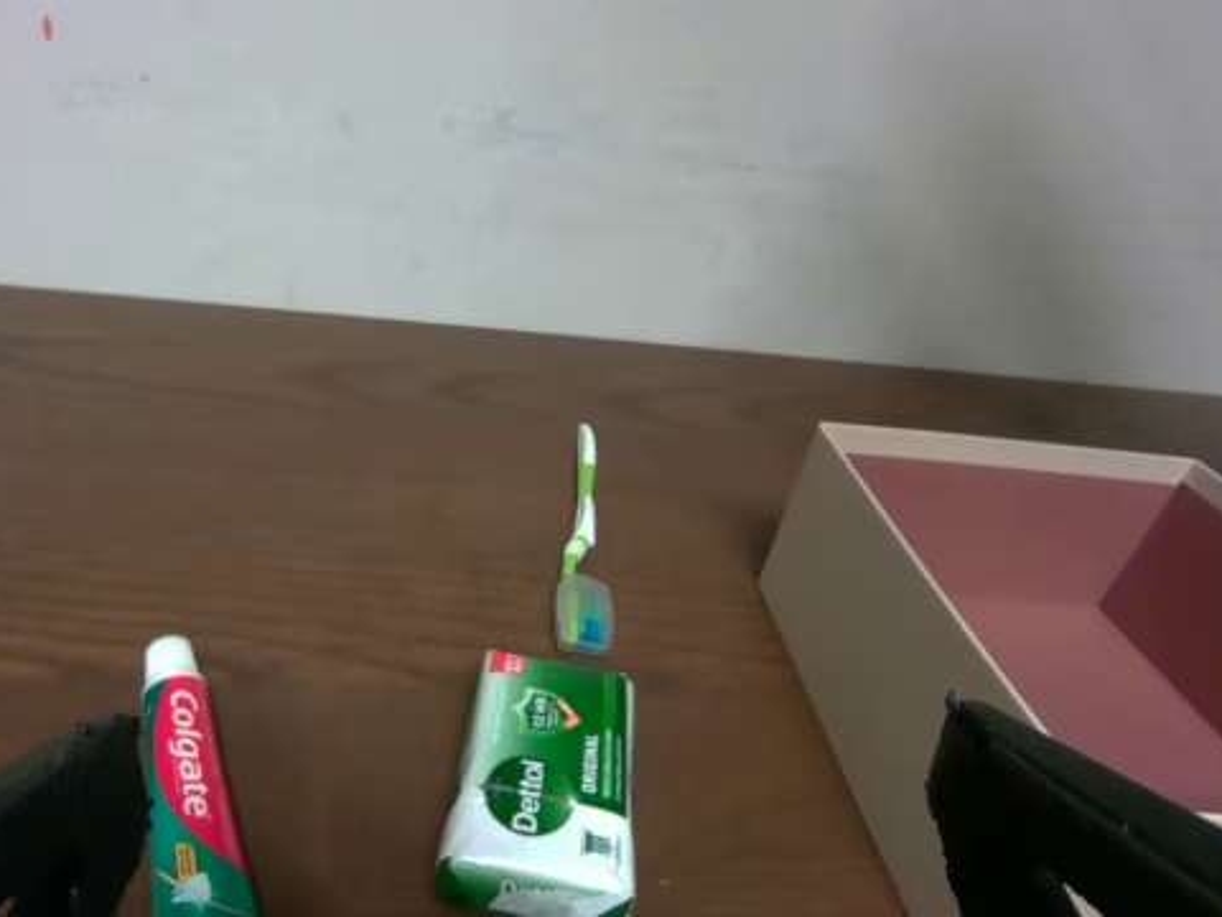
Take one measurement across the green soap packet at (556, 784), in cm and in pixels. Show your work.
True span ≈ 5.4 cm
Edge pixels: (459, 784), (630, 784)
Span in the image = 630 − 459 = 171 px
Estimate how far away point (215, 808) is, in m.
0.247
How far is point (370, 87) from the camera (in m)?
0.526
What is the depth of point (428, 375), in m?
0.547
